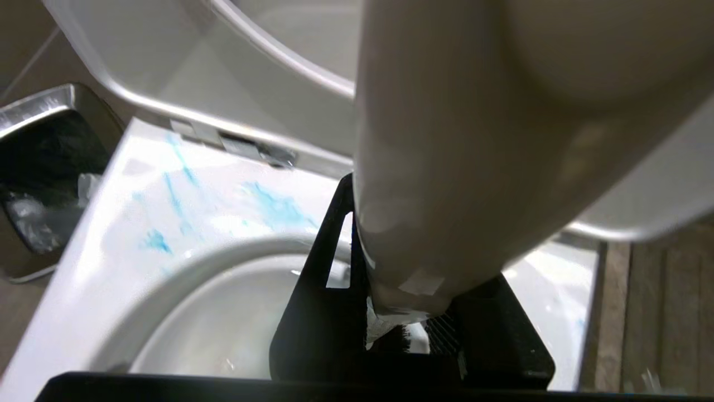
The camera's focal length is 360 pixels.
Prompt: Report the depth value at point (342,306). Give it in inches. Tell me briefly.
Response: It's roughly 3.0 in from the lens.

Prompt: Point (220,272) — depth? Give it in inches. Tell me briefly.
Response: Looks like 12.0 in.

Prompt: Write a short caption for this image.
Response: A black gripper works above a white toilet marked with blue streaks.

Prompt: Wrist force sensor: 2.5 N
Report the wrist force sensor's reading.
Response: The wrist force sensor reads 2.5 N.

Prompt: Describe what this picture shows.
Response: A wrist or gripper camera looks down at a white toilet with streaks of blue on it, while a pale, smooth object close to the camera blocks part of the view.

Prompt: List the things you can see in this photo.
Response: A toilet with its lid raised, blue smears on the white rim, a bin, a black gripper and a large pale object in front of the camera are in view.

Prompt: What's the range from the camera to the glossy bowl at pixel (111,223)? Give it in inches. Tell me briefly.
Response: Estimated at 10.5 in.

